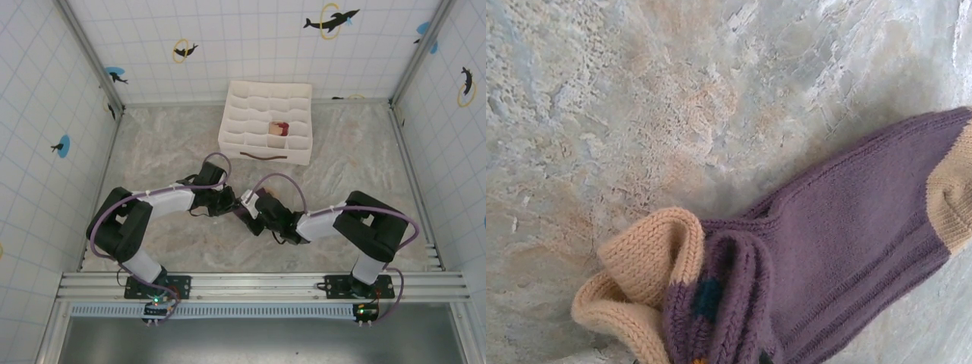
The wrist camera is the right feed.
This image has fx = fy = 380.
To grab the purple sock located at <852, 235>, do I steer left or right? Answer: Right
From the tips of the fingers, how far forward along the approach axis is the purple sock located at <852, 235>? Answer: 47 millimetres
